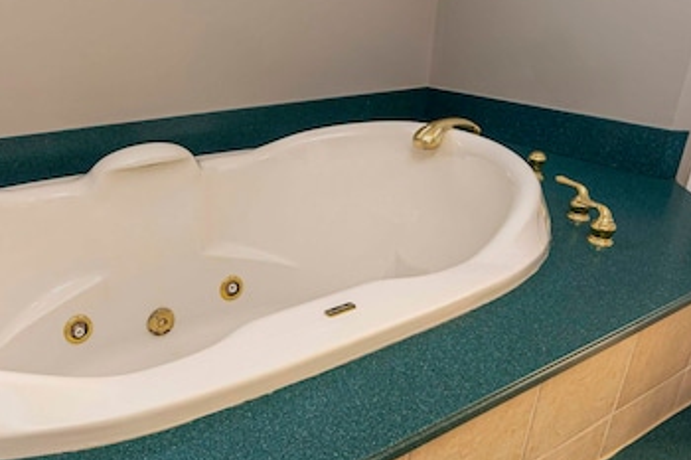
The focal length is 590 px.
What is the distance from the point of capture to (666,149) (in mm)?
1784

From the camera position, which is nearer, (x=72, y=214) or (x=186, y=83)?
(x=72, y=214)

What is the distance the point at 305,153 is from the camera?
1.63 meters

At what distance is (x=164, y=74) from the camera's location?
4.97 feet

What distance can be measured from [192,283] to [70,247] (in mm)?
338

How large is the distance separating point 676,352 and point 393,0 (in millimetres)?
1313

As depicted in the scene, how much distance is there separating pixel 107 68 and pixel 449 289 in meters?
1.00

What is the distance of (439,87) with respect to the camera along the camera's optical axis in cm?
222

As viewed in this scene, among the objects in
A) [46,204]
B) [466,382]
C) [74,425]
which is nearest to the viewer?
[74,425]

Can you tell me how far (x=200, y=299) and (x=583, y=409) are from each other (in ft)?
2.93

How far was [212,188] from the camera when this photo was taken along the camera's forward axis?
1.47 meters

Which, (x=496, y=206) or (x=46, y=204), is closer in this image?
(x=46, y=204)

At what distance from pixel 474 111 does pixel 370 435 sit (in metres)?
1.62

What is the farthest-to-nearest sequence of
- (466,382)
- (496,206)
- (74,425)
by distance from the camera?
(496,206) > (466,382) > (74,425)

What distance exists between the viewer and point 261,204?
5.21 feet

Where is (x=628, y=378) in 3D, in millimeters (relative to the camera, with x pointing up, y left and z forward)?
(-262, -484, 1147)

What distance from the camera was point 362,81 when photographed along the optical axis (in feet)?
6.62

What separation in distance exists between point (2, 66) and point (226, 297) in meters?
0.79

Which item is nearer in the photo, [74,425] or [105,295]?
[74,425]

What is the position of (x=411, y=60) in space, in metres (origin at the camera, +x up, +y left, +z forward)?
(0.60, -0.21, 2.15)

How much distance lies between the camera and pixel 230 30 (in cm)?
161

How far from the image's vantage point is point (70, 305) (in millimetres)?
1260

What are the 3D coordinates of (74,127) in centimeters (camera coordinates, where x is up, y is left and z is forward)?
(26, 69, 140)
